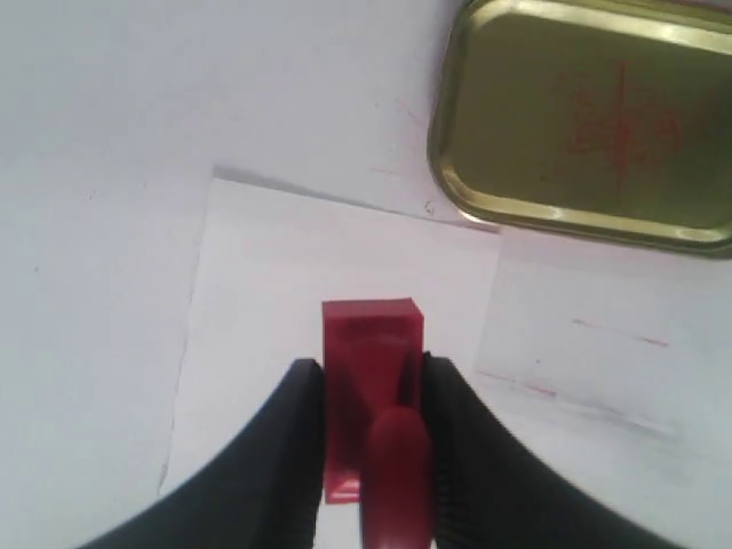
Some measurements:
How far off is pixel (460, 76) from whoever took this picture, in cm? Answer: 20.2 centimetres.
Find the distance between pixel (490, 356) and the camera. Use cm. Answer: 21.9 centimetres.
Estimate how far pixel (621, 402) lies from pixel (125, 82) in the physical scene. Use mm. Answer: 222 millimetres.
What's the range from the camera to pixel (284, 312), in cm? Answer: 21.3 centimetres.
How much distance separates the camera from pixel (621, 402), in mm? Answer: 224 millimetres.
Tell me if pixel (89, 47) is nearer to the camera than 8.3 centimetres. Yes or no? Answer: No.
